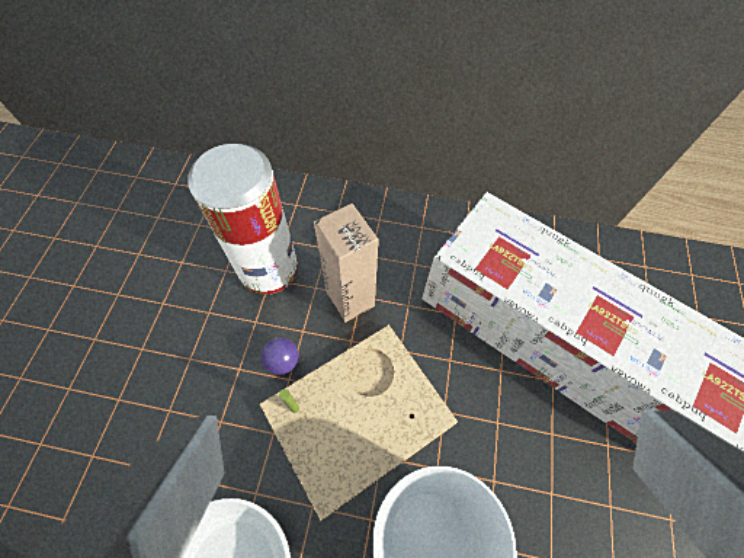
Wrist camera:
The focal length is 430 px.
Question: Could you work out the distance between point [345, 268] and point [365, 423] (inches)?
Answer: ~5 inches

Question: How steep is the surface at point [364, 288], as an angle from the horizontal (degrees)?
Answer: ~90°

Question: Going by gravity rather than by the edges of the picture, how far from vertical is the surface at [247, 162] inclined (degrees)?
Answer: ~90°

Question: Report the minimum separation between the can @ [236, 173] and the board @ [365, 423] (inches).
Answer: ~3 inches

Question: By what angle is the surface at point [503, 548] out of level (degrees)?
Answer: ~85°

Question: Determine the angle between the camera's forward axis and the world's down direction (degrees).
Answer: ~27°

